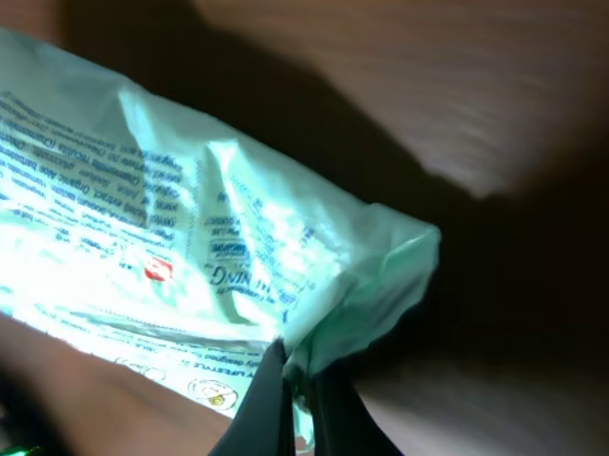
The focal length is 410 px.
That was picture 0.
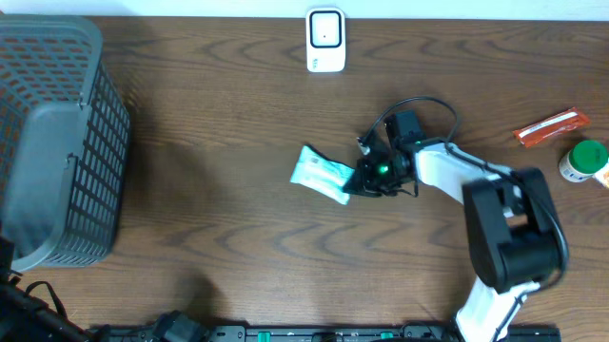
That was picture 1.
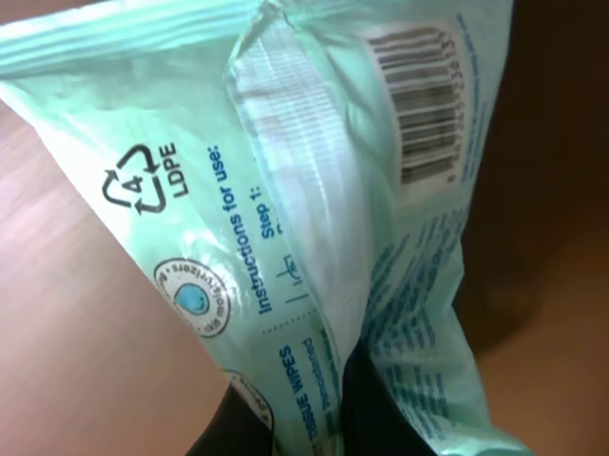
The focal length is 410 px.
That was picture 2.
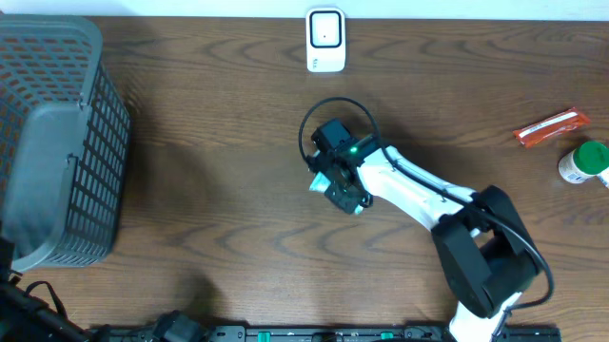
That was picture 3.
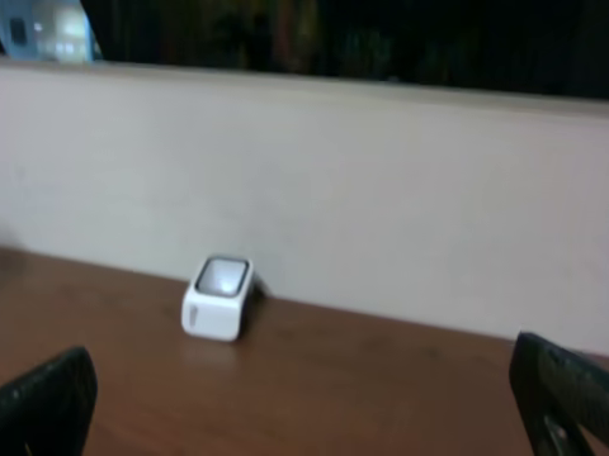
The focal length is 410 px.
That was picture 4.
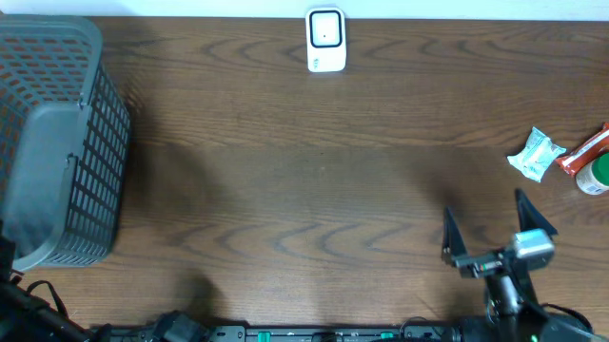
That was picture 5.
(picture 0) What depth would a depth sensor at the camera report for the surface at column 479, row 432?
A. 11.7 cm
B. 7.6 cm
B.
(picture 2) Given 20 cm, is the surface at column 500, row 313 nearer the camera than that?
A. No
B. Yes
B.
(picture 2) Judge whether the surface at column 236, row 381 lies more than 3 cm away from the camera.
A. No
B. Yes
B.
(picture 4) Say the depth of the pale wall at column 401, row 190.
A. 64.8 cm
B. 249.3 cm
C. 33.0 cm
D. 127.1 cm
A.
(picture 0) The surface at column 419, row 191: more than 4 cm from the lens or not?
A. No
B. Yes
B.
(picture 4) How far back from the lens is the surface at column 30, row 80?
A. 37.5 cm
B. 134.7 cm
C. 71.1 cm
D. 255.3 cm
C.
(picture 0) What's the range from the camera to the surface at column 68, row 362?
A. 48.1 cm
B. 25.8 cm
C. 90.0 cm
B.
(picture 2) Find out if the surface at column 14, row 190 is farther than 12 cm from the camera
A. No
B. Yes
A.
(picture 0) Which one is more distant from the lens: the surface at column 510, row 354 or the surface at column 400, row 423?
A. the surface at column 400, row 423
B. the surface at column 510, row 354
A.
